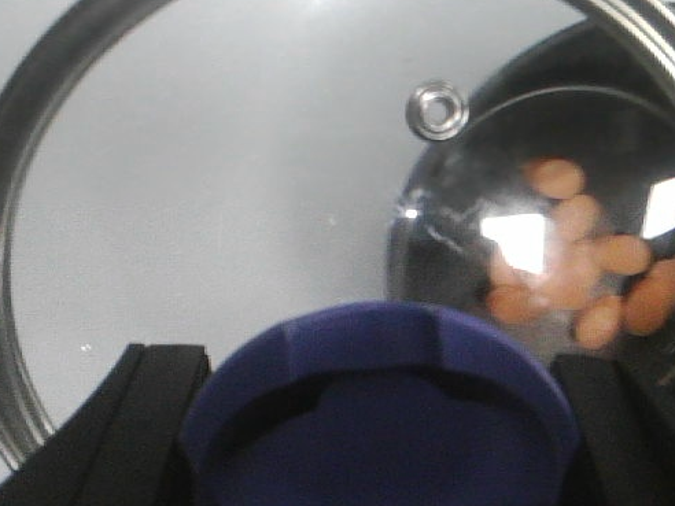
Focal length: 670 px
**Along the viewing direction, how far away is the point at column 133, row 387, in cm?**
9.8 centimetres or so.

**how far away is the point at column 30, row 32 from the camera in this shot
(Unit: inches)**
It's 11.1 inches away.

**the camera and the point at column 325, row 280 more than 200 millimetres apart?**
yep

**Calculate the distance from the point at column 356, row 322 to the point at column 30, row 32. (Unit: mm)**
Just about 251 millimetres.

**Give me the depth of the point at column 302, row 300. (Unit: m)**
About 0.293 metres.

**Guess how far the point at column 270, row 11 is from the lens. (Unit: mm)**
The point at column 270, row 11 sits about 282 millimetres away.

